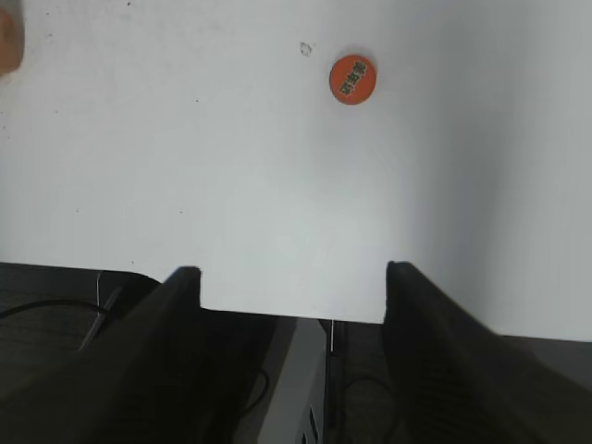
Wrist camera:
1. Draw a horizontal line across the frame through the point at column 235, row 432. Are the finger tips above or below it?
above
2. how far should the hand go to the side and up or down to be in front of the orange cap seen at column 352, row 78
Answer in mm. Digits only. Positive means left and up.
[-39, +30]
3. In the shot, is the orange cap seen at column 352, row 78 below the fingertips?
no
